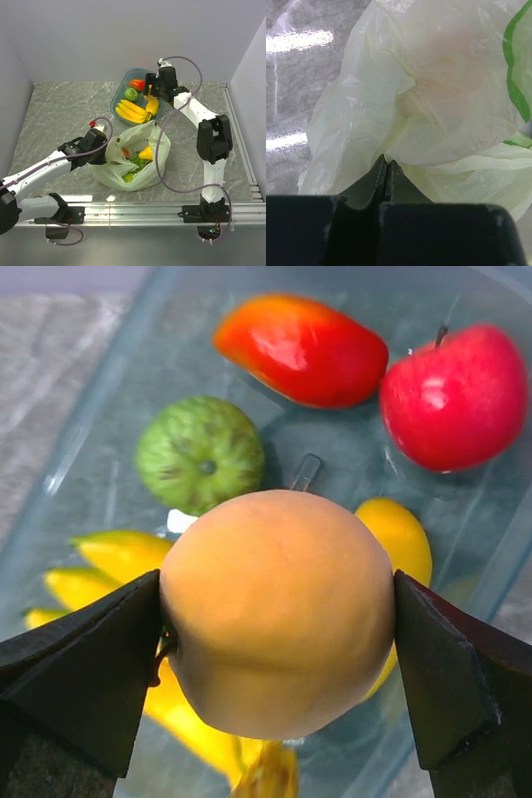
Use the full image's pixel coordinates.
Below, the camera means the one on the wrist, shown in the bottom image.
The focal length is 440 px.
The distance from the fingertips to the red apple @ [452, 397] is 0.14 meters.
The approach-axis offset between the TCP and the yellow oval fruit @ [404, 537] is 0.07 meters.
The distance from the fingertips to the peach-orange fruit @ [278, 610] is 0.04 meters.
